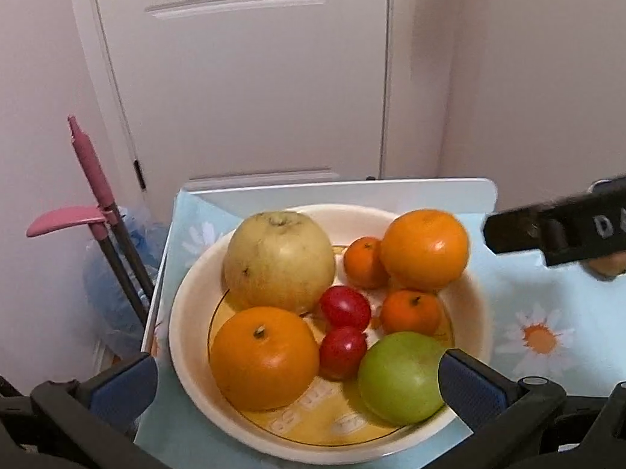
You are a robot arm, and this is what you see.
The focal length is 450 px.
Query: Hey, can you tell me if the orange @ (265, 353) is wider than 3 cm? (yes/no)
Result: Yes.
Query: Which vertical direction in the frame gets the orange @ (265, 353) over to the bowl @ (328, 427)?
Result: Down.
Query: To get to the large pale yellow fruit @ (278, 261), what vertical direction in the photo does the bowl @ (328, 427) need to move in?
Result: Up.
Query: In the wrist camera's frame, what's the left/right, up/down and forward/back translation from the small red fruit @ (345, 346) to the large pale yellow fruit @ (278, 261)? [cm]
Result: Left: 3.9 cm, up: 4.8 cm, forward: 1.6 cm.
